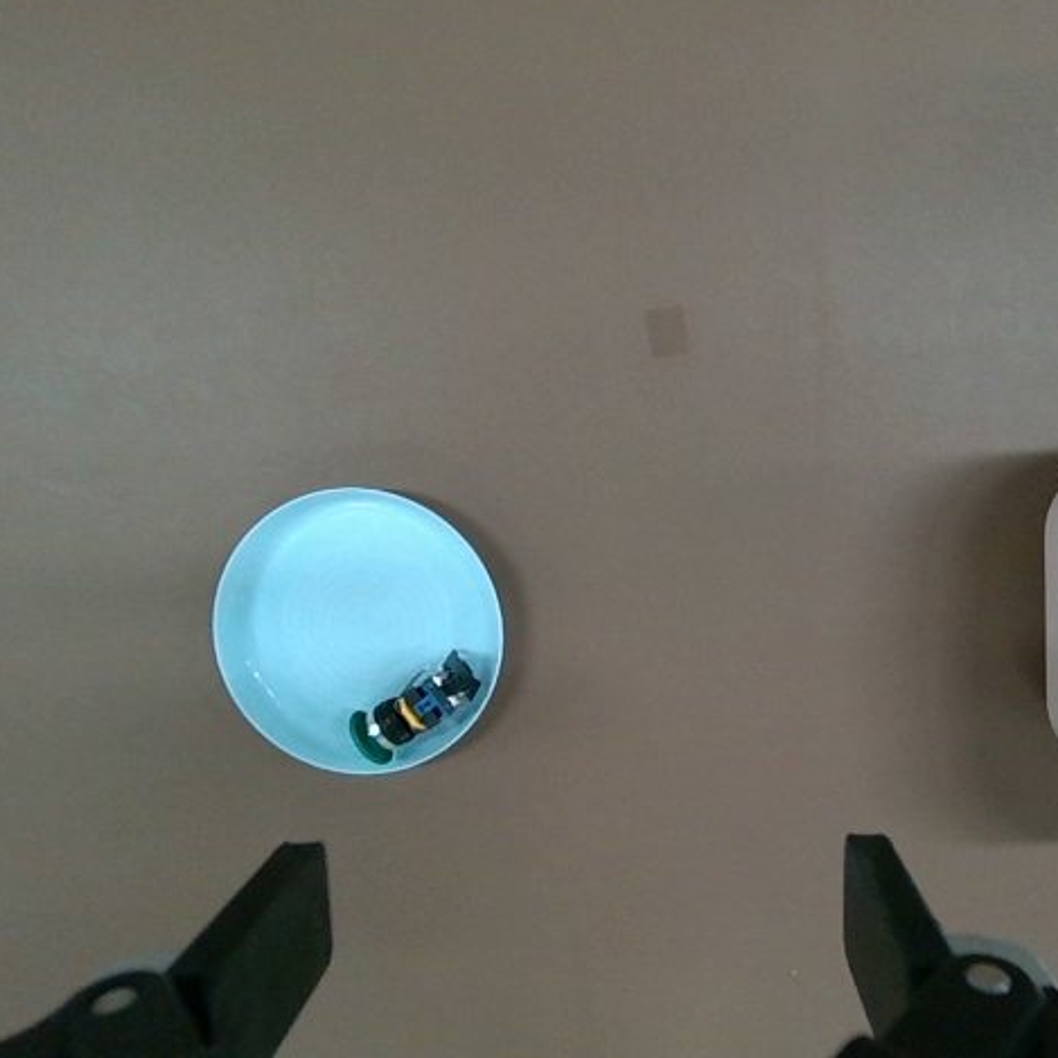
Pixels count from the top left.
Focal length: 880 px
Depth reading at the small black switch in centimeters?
53.3 centimeters
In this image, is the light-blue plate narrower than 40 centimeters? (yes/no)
yes
